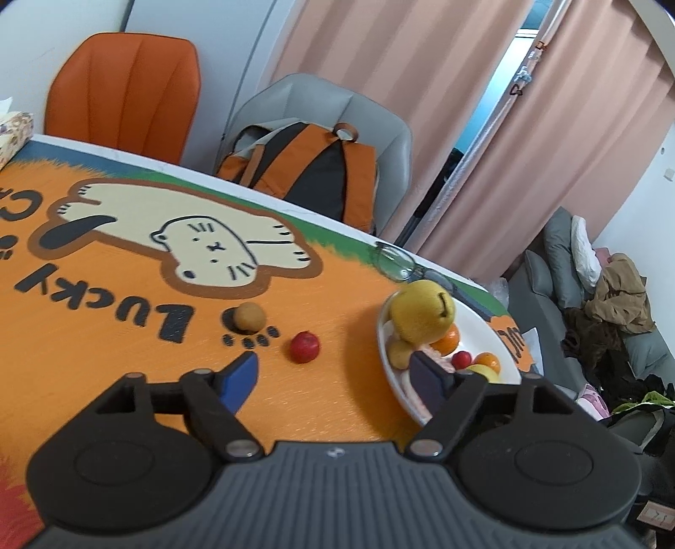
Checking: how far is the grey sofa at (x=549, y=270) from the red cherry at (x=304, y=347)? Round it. I get 206 centimetres.
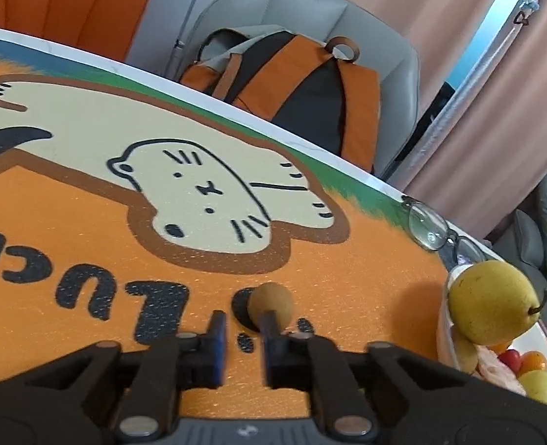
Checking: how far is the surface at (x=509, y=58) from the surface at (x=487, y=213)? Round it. I get 88 centimetres.
